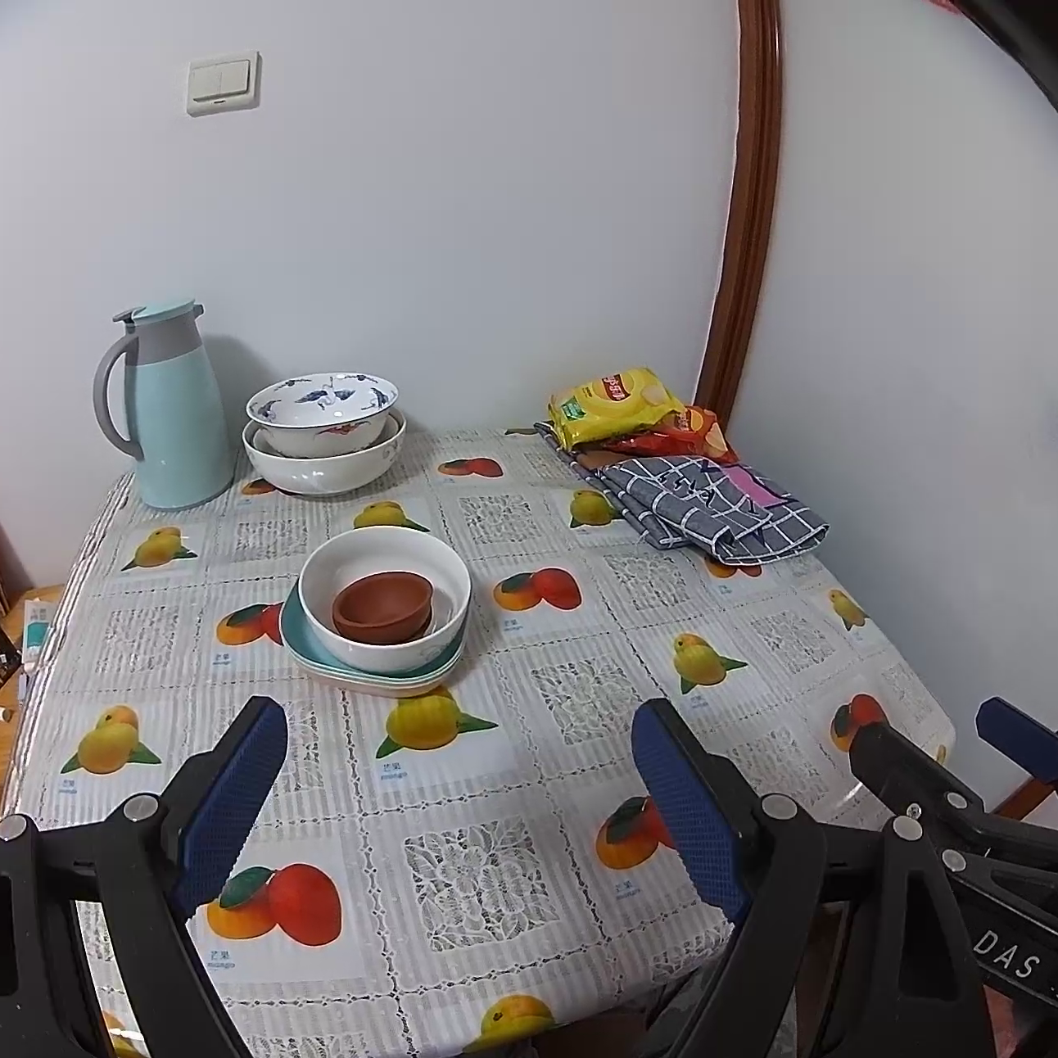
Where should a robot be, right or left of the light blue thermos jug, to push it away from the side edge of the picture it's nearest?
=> Left.
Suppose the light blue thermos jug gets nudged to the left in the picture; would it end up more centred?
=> No.
